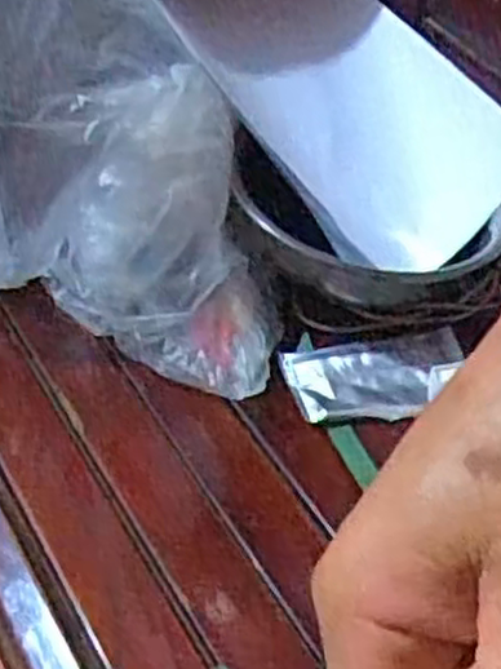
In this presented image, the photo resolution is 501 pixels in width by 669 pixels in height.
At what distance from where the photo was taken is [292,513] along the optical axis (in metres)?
0.594

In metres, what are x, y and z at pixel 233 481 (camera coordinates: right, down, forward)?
(-0.011, 0.094, 0.607)

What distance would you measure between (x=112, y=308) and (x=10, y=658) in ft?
0.810

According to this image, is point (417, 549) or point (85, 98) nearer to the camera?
point (417, 549)

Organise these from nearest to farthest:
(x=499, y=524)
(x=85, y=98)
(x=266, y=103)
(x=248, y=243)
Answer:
(x=499, y=524)
(x=85, y=98)
(x=248, y=243)
(x=266, y=103)

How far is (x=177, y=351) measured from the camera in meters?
0.626

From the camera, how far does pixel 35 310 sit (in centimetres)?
66.6

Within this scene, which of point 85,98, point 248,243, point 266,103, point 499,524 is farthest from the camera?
point 266,103

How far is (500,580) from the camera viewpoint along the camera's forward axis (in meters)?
0.198

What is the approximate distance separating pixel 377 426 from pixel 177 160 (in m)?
0.213

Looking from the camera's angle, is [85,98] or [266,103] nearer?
[85,98]

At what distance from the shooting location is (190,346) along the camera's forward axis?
0.625 m

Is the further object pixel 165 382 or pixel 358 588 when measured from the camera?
pixel 165 382

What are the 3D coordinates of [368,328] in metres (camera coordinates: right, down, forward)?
(0.085, -0.003, 0.690)

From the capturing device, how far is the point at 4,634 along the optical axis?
501 millimetres

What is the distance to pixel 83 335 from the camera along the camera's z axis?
0.659 meters

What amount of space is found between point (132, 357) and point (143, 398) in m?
0.034

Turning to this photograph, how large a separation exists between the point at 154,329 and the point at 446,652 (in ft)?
1.459

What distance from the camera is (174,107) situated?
0.604 meters

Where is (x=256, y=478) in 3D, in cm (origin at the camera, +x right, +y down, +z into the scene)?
(0.4, 9.3, 60.7)

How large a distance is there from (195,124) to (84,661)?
33.2cm

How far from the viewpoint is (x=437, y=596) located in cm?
20.3
